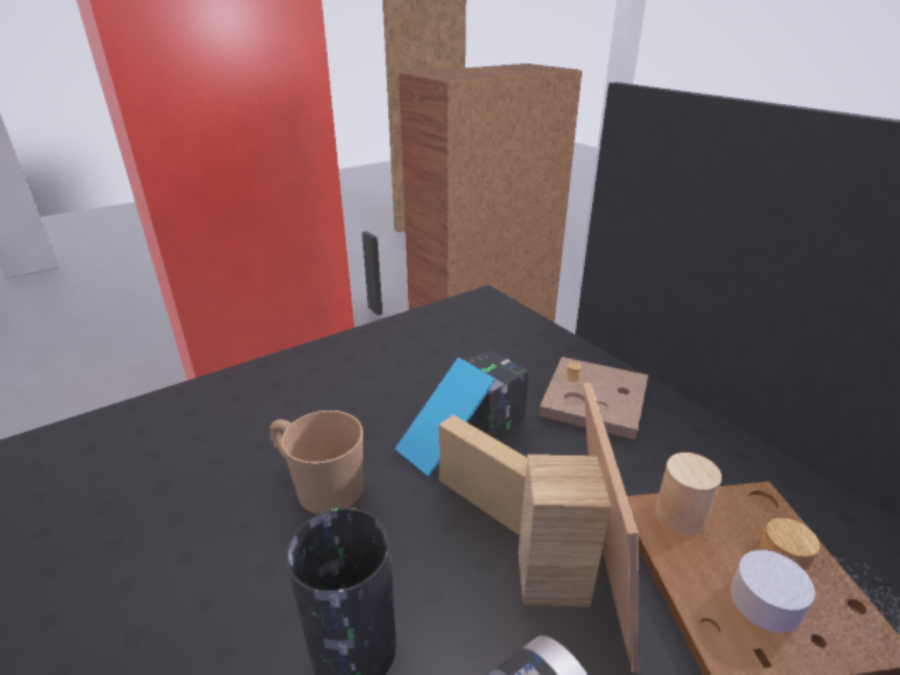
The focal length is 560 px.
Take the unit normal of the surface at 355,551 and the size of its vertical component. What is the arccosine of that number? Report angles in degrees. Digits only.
89
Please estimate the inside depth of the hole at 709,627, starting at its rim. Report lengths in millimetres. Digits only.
4
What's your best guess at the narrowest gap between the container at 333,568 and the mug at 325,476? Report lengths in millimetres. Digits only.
97
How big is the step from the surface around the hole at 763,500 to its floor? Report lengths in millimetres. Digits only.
5
